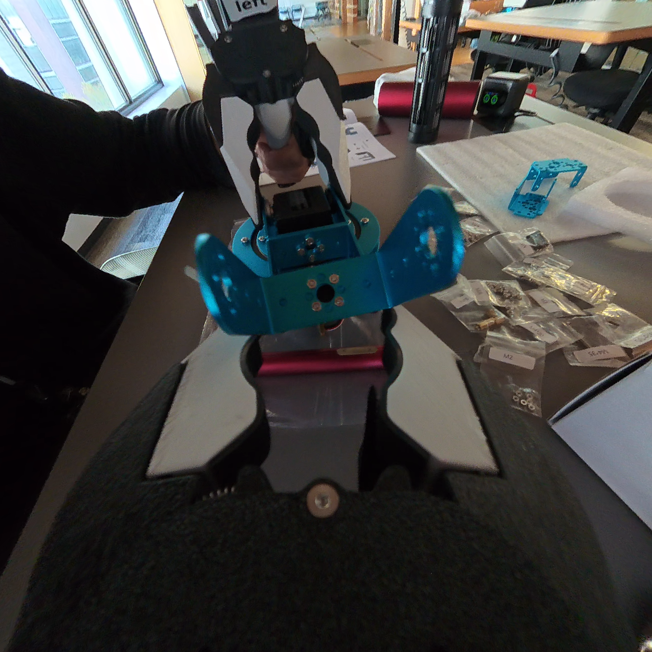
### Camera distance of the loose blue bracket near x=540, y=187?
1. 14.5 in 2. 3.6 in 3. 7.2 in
1

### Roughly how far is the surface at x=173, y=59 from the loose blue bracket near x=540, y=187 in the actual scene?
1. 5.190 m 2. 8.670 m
1

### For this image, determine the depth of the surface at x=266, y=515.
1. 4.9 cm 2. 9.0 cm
1

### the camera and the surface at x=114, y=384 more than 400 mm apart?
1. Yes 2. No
2

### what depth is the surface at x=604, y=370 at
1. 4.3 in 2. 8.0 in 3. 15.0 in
2

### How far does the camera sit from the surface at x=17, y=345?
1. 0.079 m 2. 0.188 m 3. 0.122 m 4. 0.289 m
4

